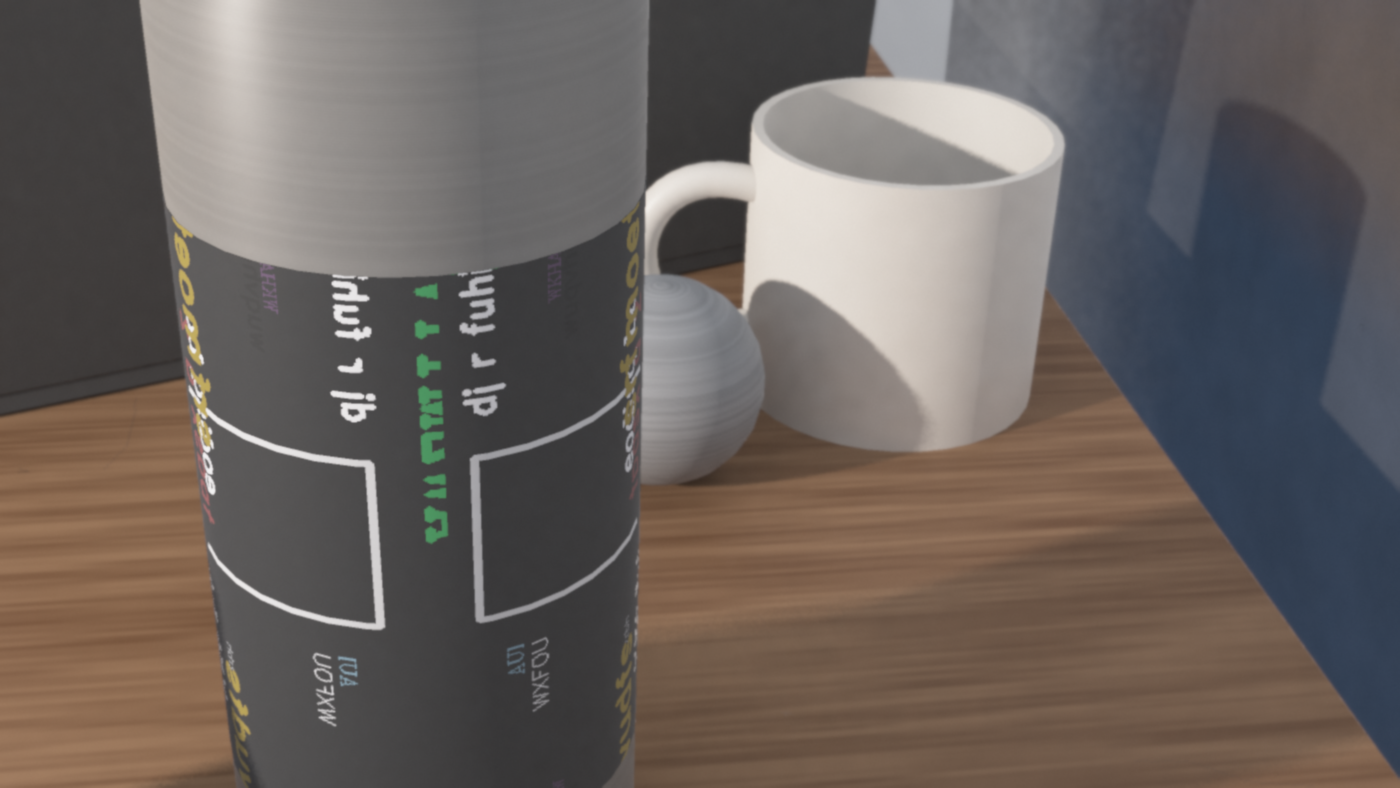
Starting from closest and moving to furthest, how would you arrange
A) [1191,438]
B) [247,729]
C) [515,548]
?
[515,548] < [247,729] < [1191,438]

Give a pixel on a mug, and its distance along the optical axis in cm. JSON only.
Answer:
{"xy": [889, 264], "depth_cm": 48.1}

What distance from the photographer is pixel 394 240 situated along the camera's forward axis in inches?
9.91

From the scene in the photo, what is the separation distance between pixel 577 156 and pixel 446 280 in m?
0.03

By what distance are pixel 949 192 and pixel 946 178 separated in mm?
86

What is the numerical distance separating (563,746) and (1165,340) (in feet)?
1.56

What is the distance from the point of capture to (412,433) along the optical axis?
0.876 feet

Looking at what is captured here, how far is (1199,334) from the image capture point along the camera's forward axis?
2.277 feet

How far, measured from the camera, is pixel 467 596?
284 millimetres

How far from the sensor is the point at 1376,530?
0.57 meters

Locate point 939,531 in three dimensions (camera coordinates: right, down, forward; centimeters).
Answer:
(6.3, 3.6, 47.4)

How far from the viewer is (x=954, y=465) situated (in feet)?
1.65

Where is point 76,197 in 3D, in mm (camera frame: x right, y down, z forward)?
(-168, -53, 483)

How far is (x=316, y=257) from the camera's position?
25.4 cm

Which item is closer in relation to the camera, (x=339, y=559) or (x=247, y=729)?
(x=339, y=559)

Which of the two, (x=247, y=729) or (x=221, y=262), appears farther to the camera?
(x=247, y=729)

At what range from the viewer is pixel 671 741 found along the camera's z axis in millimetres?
397

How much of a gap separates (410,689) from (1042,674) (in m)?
0.18
